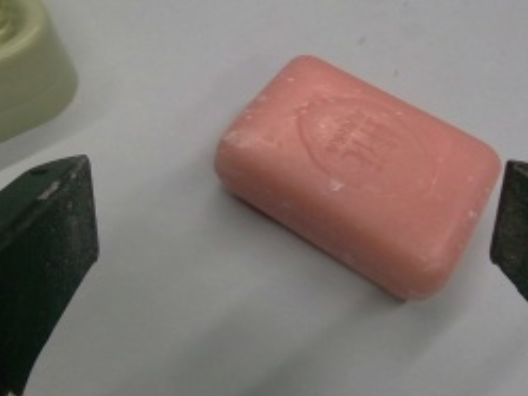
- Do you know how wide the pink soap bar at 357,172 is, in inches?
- 2.1 inches
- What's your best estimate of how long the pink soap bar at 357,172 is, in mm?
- 73 millimeters
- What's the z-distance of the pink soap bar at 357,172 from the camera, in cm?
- 13.1 centimeters
